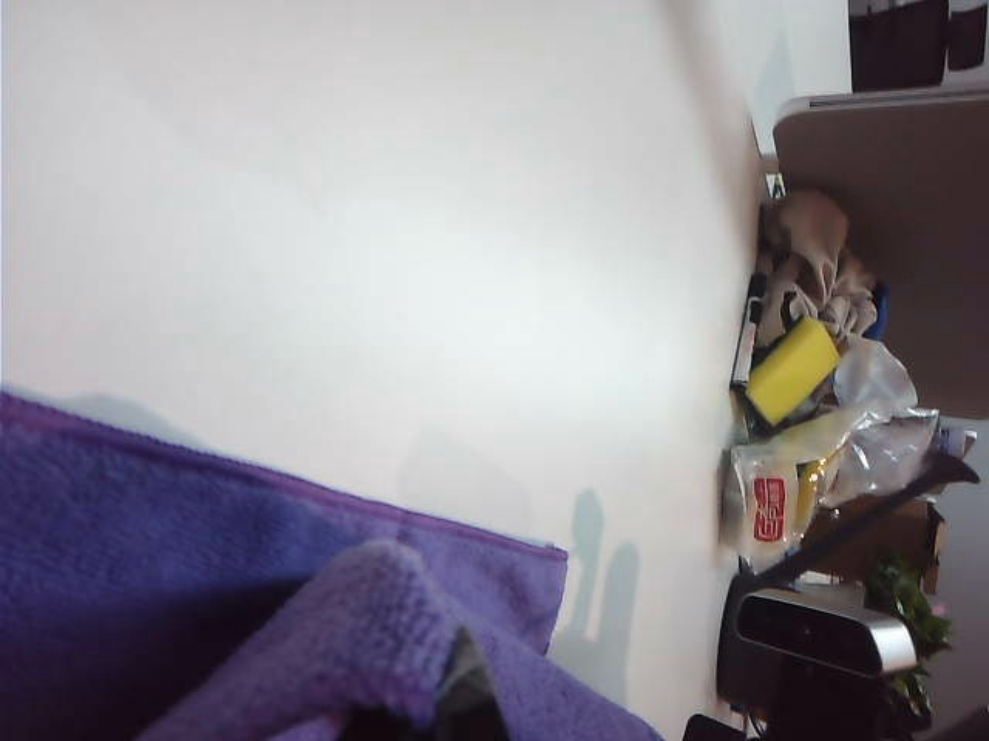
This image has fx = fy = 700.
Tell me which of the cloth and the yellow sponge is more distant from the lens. the yellow sponge
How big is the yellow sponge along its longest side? 10.9 cm
